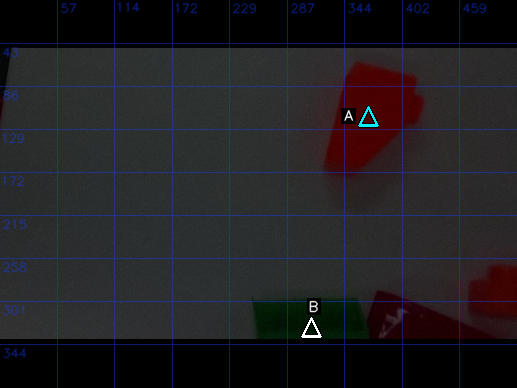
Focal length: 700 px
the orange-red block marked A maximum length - 3.0 centimetres
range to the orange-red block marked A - 20.7 centimetres
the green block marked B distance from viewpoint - 19.8 centimetres
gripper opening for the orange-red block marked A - 2.0 centimetres
